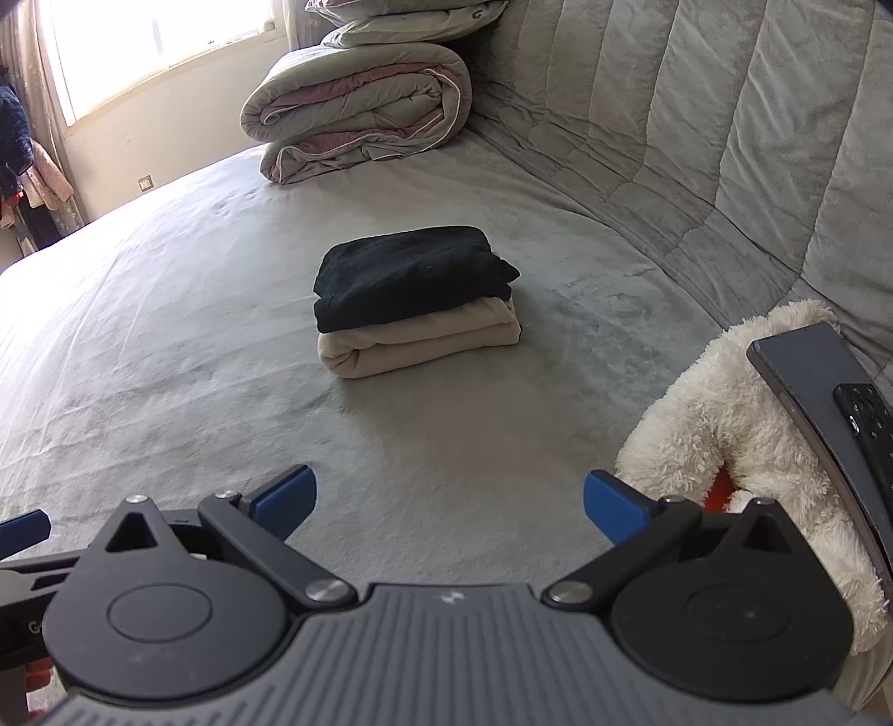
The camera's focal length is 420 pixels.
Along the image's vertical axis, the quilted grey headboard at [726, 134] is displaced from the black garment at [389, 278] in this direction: up.
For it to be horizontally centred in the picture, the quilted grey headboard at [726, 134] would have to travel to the left.
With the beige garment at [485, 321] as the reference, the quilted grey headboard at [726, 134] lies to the right in the picture.
